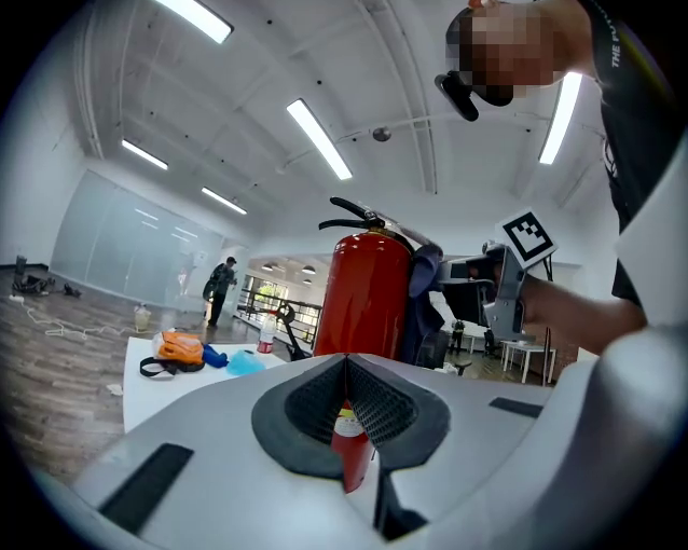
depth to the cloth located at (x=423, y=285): 20 cm
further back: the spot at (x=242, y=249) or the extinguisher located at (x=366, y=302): the spot at (x=242, y=249)
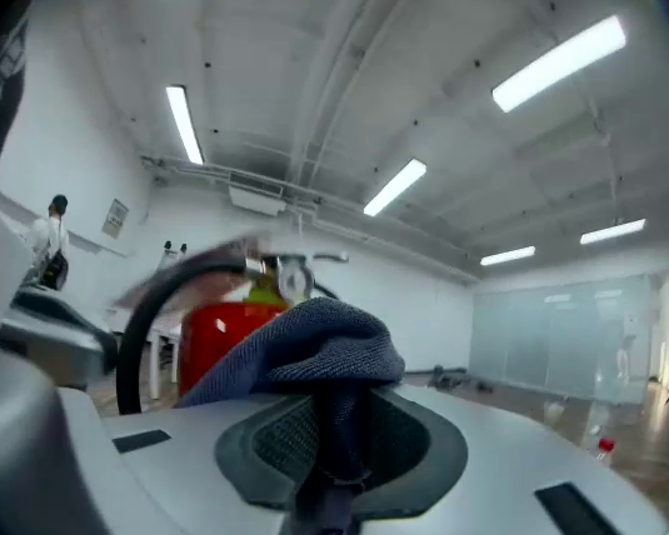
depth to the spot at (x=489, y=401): 229 cm
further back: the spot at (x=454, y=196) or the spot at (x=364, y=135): the spot at (x=454, y=196)
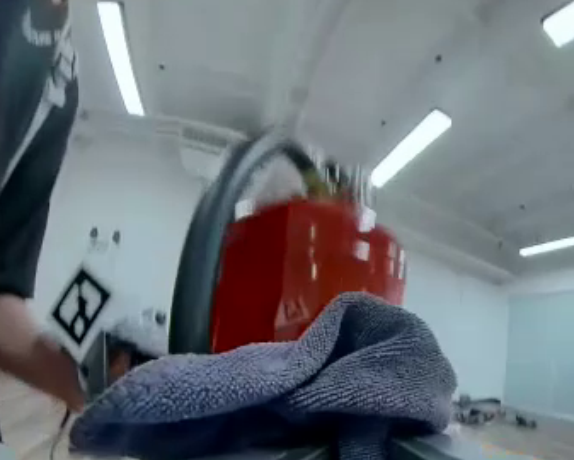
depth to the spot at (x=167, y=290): 365 cm
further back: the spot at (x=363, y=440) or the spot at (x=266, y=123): the spot at (x=266, y=123)
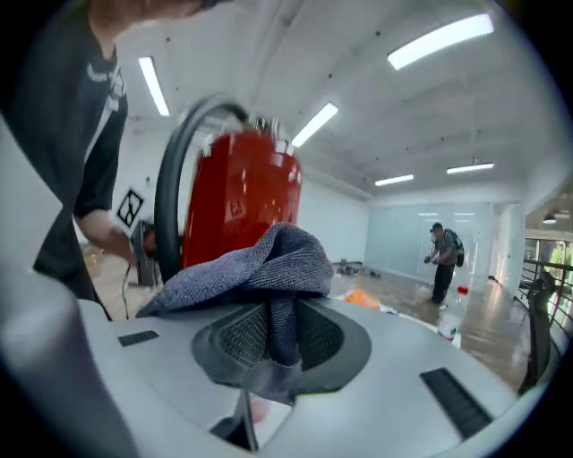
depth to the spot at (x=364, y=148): 351 cm
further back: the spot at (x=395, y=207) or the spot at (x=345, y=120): the spot at (x=395, y=207)
